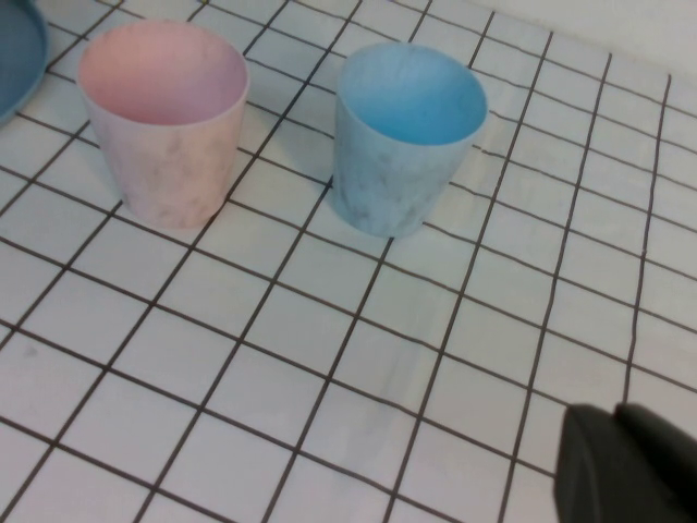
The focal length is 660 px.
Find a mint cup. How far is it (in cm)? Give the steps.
Position in the image: (412, 109)
Endpoints: (406, 235), (414, 45)
Apparent size = sqrt((414 - 406)^2 + (235 - 45)^2) = 190 px
True size ≈ 10.4 cm
Distance from the camera = focal length * true size / apparent size = 660 * 10.4 / 190 = 36.1 cm
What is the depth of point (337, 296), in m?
0.361
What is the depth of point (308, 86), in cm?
45.6
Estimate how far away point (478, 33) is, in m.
0.523
